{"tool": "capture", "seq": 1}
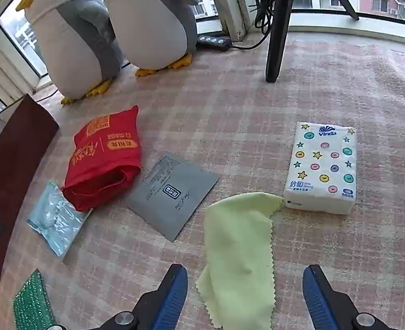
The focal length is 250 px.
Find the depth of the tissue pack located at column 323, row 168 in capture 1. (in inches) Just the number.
6.9
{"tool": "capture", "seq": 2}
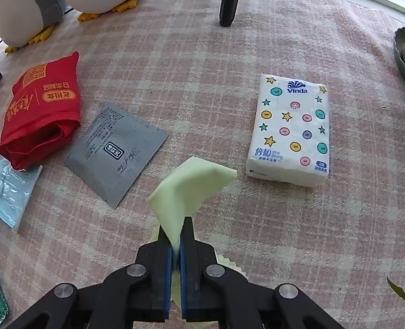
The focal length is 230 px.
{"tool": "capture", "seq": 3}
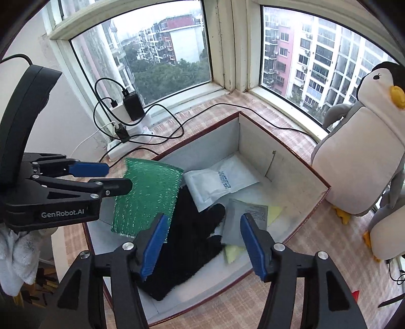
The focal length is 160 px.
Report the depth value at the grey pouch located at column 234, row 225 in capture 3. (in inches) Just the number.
9.0
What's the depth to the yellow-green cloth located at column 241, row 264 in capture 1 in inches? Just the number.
6.7
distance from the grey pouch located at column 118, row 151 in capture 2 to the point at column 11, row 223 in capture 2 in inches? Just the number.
5.8
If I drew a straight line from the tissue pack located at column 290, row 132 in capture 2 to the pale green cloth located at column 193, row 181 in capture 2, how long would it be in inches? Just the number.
2.8
